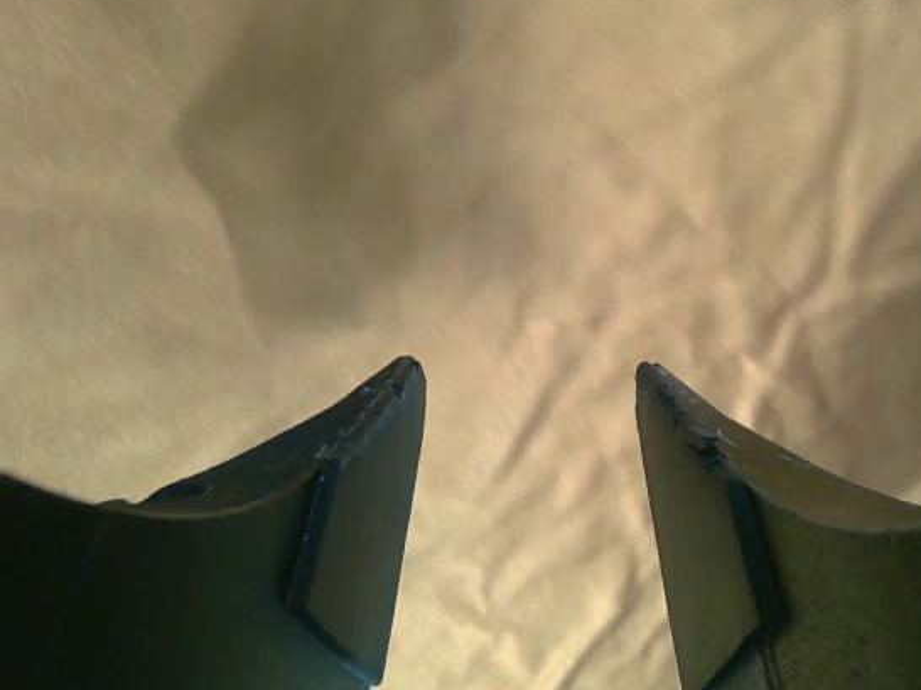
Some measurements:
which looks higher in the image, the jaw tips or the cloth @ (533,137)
the cloth @ (533,137)
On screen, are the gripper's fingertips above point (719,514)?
yes
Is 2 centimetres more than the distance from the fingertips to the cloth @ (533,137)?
no
